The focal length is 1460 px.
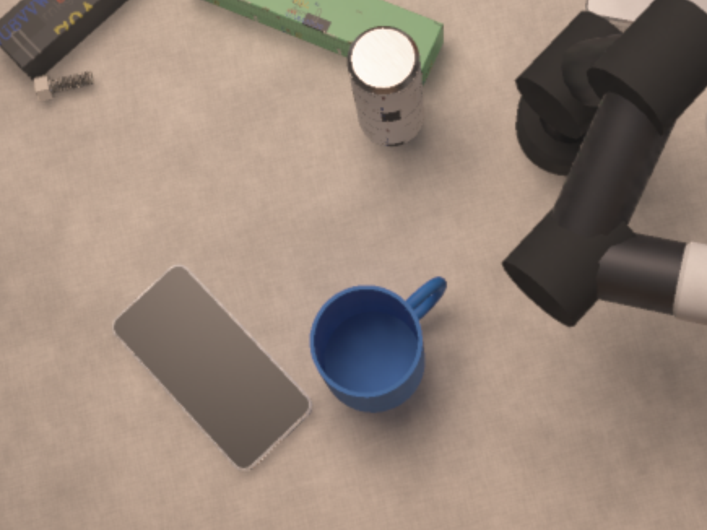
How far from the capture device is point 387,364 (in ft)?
3.70

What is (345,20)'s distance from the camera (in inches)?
45.42

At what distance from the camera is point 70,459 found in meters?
1.13

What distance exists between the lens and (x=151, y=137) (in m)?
1.19

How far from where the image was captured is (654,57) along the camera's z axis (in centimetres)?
88.6
